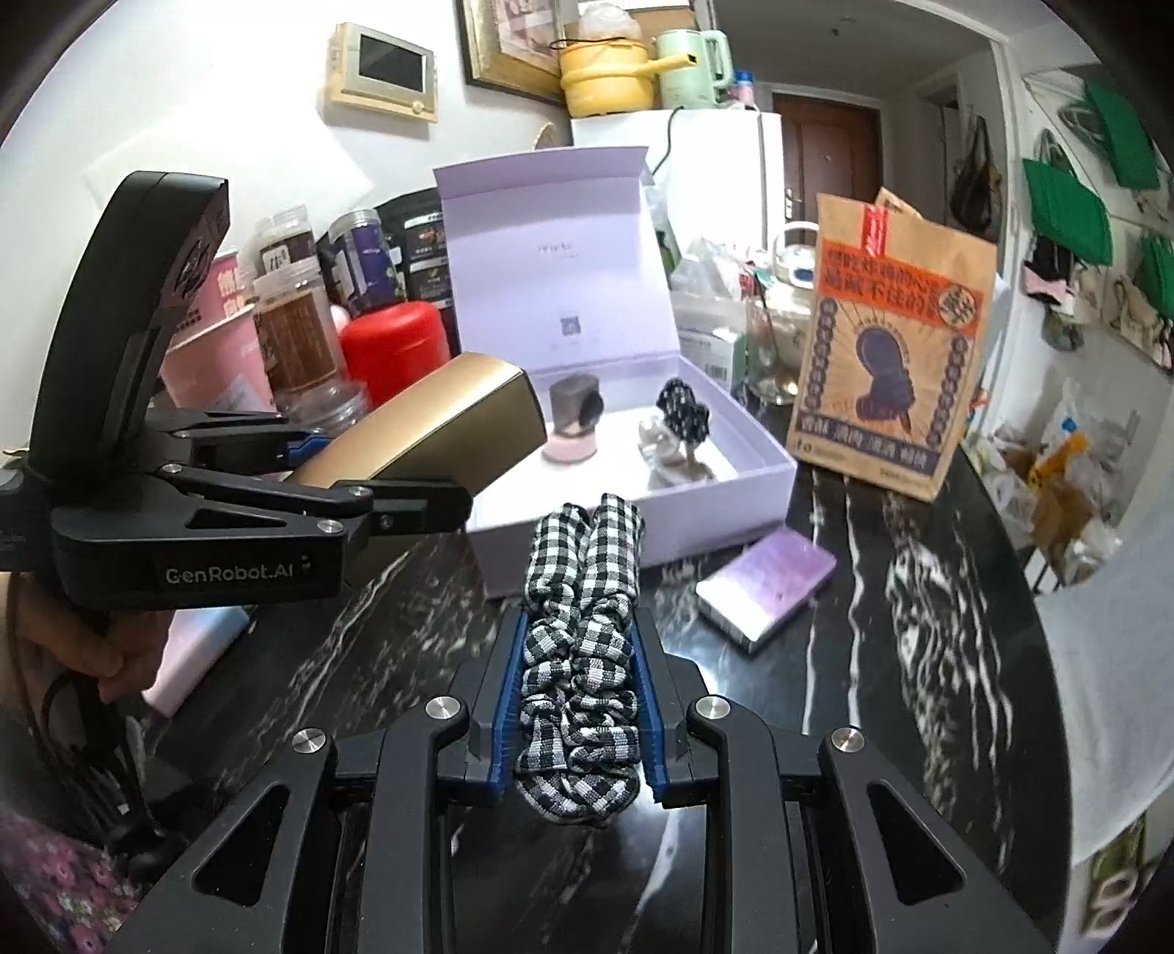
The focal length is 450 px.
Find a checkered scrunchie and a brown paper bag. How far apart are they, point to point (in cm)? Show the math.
Checkered scrunchie: pixel (580, 756), depth ~ 8.3 cm
Brown paper bag: pixel (902, 286), depth ~ 24.4 cm
Difference across the image ~ 32.2 cm
Depth difference = 24.4 - 8.3 = 16.1 cm
Distance = sqrt(difference across the image**2 + depth difference**2) = sqrt(32.2**2 + 16.1**2) = 36.0 cm
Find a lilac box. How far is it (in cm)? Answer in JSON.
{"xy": [560, 286], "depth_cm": 42.5}
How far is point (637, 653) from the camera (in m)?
0.10
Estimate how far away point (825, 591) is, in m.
0.27
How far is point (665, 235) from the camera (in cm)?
62.3
